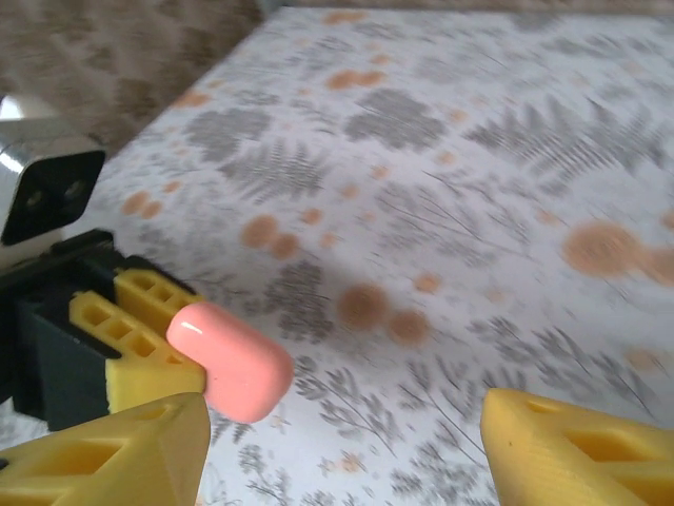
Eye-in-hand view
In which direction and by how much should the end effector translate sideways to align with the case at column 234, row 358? 46 millimeters to the left
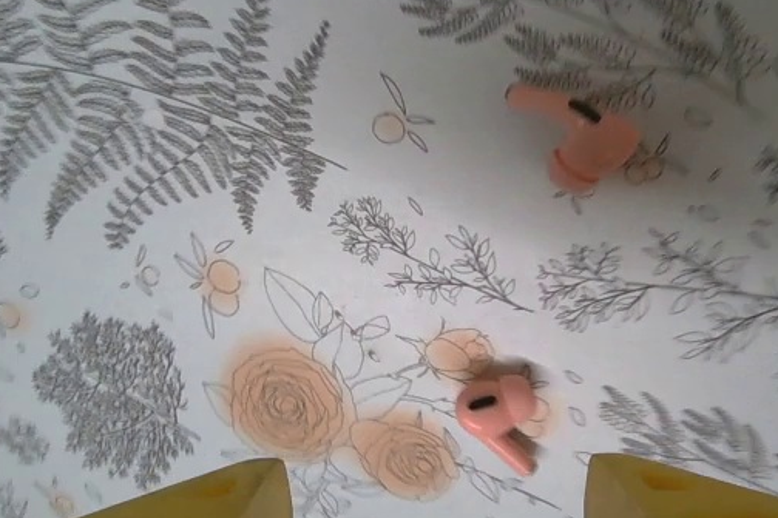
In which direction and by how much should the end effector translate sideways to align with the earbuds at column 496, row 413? 17 millimeters to the right
